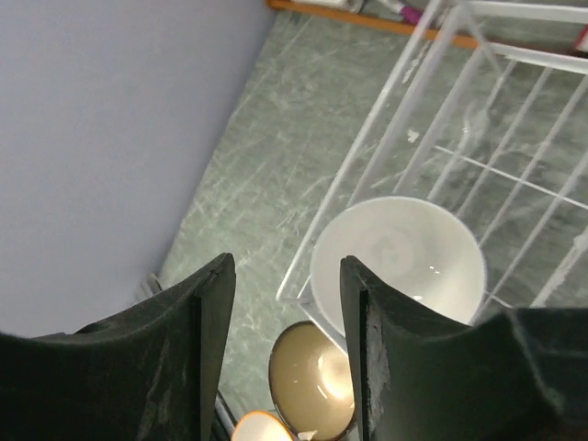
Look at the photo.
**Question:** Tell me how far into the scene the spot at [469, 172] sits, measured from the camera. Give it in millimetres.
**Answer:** 336 millimetres

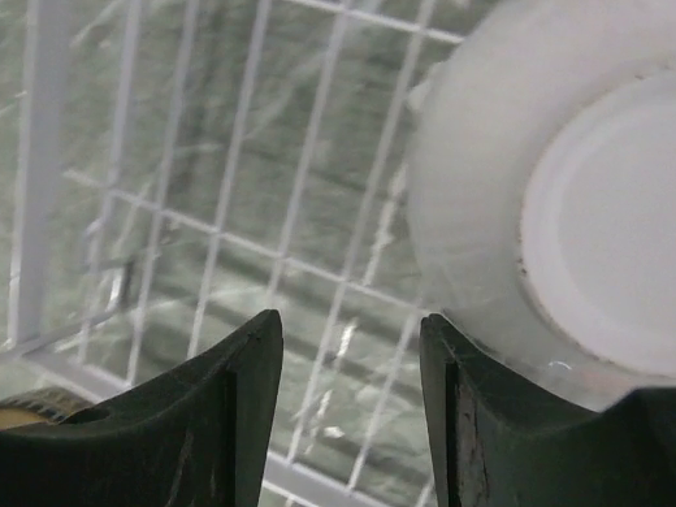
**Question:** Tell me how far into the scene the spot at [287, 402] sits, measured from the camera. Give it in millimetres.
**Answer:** 257 millimetres

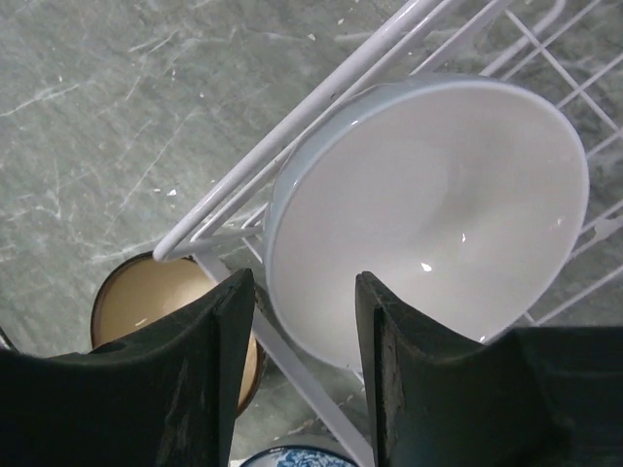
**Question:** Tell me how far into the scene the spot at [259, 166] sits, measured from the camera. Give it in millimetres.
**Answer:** 113 millimetres

